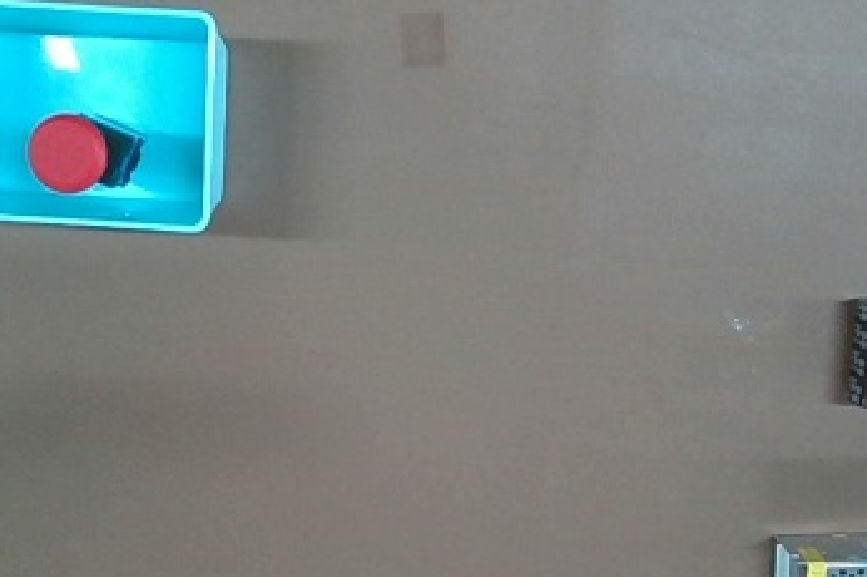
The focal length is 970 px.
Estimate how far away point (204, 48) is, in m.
0.541
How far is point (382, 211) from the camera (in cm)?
55.7
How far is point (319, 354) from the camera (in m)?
0.569
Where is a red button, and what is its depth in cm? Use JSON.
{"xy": [63, 146], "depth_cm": 47.3}
